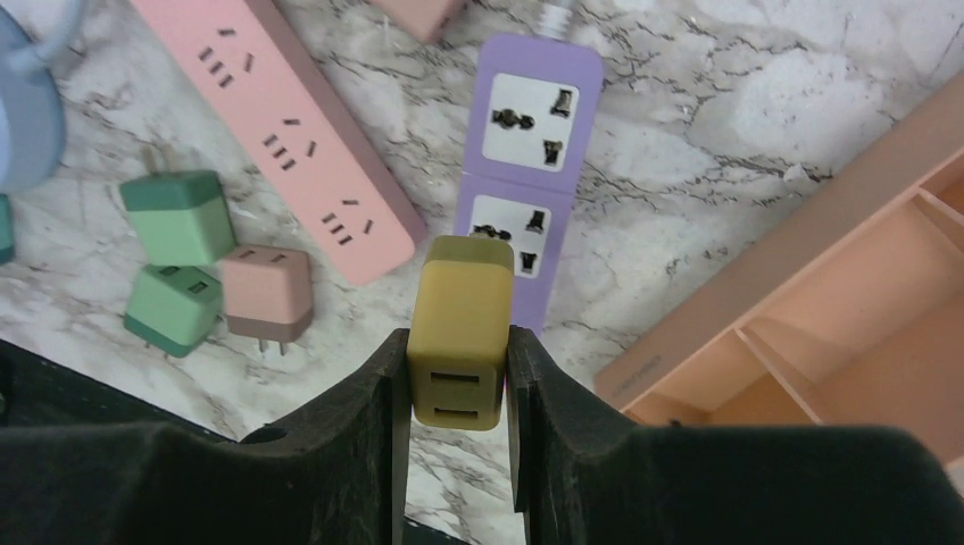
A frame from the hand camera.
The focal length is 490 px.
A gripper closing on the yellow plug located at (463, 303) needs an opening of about 1 inch.
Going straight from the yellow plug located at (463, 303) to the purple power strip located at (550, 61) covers 4 inches.
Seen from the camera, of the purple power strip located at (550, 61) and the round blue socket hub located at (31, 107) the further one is the round blue socket hub.
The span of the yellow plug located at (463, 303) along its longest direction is 2 inches.
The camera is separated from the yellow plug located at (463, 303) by 5 inches.
